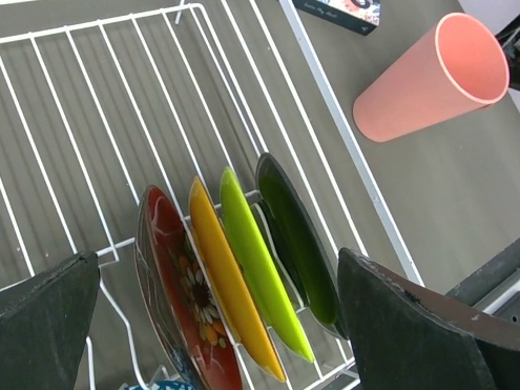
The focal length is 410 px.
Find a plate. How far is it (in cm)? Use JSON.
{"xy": [223, 269], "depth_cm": 22.8}
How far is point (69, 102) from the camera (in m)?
0.351
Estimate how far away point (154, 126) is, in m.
0.373
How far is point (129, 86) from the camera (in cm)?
37.4
